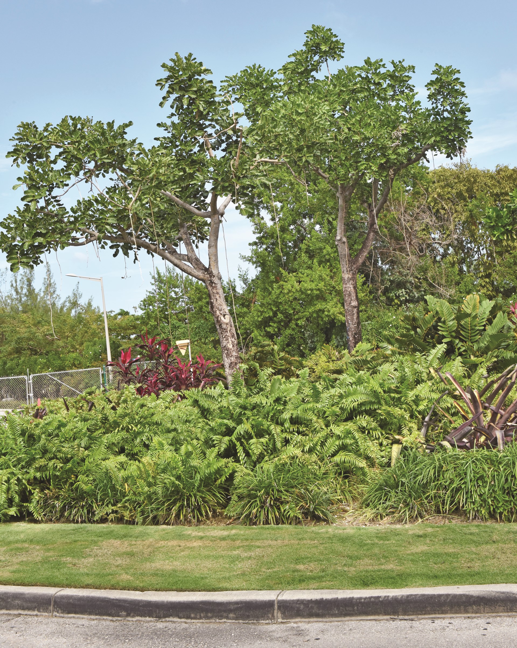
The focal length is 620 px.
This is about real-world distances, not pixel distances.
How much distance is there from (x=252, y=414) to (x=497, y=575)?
3.47 metres

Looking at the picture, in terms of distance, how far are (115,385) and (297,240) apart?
1994cm

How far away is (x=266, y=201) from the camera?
33.0 meters

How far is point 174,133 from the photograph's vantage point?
15.4 m

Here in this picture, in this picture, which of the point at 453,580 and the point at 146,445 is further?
the point at 146,445

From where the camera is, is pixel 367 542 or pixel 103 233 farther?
pixel 103 233

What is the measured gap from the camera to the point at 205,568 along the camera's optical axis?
199 inches

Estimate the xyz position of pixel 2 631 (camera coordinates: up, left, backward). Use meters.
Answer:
(-2.30, 1.91, -4.62)

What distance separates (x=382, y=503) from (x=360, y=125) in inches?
720

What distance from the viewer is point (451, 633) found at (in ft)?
13.2

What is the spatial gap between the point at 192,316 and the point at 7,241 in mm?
21294

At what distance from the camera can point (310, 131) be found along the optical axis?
16234 mm

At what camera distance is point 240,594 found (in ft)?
14.8

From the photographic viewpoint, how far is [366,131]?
21.7 meters

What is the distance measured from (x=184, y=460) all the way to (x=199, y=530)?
31.8 inches

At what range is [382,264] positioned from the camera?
3416cm

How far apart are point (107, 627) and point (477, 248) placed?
112 ft

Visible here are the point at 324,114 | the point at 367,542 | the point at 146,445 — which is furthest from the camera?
the point at 324,114

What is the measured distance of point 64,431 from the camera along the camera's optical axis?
25.6 feet

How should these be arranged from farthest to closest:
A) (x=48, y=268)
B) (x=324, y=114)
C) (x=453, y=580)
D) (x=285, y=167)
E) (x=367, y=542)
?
1. (x=285, y=167)
2. (x=324, y=114)
3. (x=48, y=268)
4. (x=367, y=542)
5. (x=453, y=580)

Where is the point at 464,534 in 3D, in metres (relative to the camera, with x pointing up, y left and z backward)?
(-1.82, -1.78, -5.35)

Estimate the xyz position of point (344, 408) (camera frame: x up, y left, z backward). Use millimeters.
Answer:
(-1064, -1075, -7750)

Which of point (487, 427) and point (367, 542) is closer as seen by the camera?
point (367, 542)
